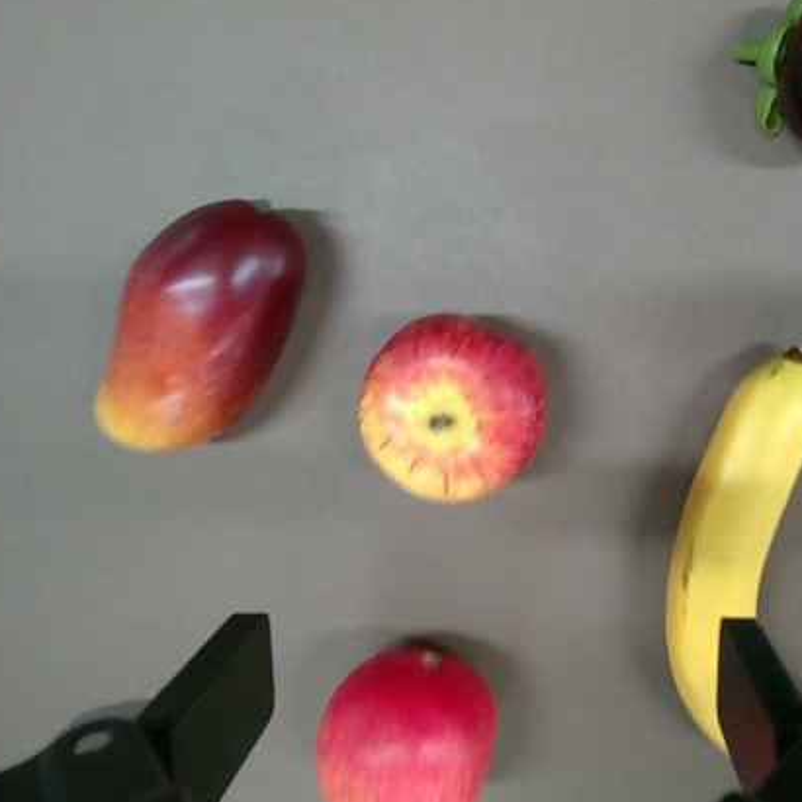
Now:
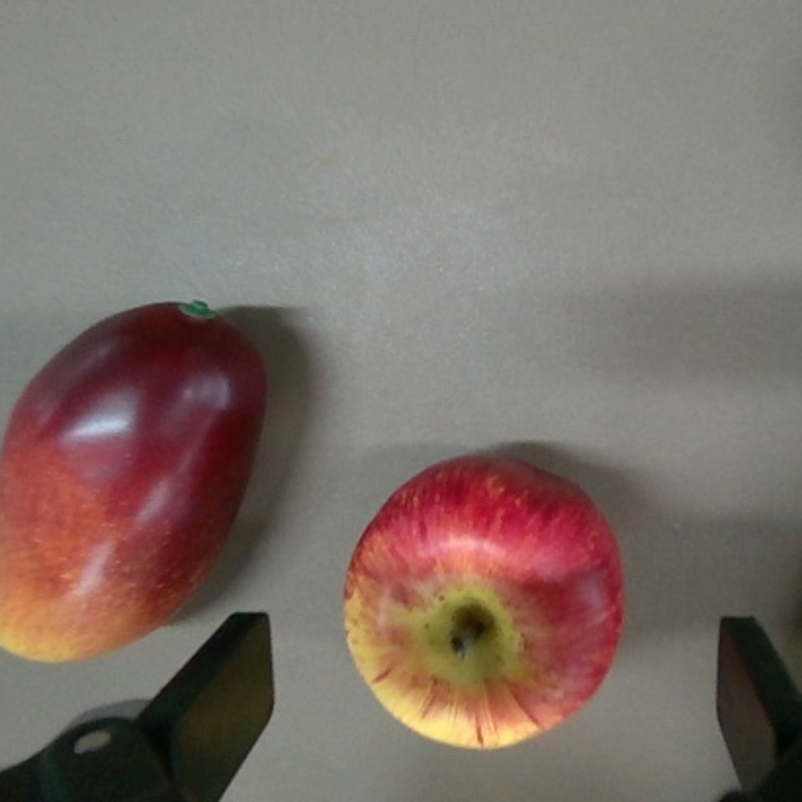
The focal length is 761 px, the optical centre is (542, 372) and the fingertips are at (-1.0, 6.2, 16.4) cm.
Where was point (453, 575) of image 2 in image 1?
[433, 379]
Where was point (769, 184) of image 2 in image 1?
[664, 139]
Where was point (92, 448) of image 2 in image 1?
[190, 294]
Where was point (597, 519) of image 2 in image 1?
[530, 355]
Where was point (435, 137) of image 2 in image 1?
[432, 93]
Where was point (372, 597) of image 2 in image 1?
[379, 394]
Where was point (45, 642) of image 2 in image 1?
[149, 430]
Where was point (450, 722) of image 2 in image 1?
[427, 476]
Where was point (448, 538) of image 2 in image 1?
[431, 355]
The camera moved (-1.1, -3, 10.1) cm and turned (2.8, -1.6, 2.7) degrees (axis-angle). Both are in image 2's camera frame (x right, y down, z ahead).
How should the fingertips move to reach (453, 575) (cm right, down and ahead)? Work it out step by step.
Same point in image 1: (433, 379)
Lens distortion: small
With the camera's turn undone = (433, 379) rotated by (-2.8, 1.6, -2.7) degrees = (456, 421)
Disparity in y = 421 - 575 = -154 px
Pixels from centre = 421 - 372 = 49 px
Depth = (focal length × move down - pixels from centre × move ahead) / disparity = (761 × (-3) - 49 × 10.1) / (-154) = (-2283 - 494.9) / (-154) = -2777.9 / (-154) = 18.0 cm
Right of the camera = (x - centre x) × depth / focal length = (453 - 542) × 18.0 / 761 = -2.1 cm
Down from the camera = (y - centre y) × depth / focal length = (575 - 372) × 18.0 / 761 = 4.8 cm
Offset = (right, down, depth) - fingertips = (-2.1, 4.8, 18.0) - (-1.0, 6.2, 16.4) = (-1.1, -1.4, 1.6) cm
Between the fingers? no
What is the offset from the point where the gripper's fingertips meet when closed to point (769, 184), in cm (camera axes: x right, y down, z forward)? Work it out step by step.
Same point in image 1: (664, 139)
Lens distortion: small
With the camera's turn undone = (664, 139) rotated by (-2.8, 1.6, -2.7) degrees = (674, 172)
Disparity in x = 674 - 769 = -95 px
Pixels from centre = 674 - 542 = 132 px
Depth = (focal length × move right - pixels from centre × move ahead) / disparity = (761 × (-1.1) - 132 × 10.1) / (-95) = (-837.1 - 1333.2) / (-95) = -2170.3 / (-95) = 22.8 cm
Right of the camera = (x - centre x) × depth / focal length = (769 - 542) × 22.8 / 761 = 6.8 cm
Down from the camera = (y - centre y) × depth / focal length = (184 - 372) × 22.8 / 761 = -5.6 cm
Offset = (right, down, depth) - fingertips = (6.8, -5.6, 22.8) - (-1.0, 6.2, 16.4) = (7.8, -11.8, 6.4) cm
Between the fingers? no
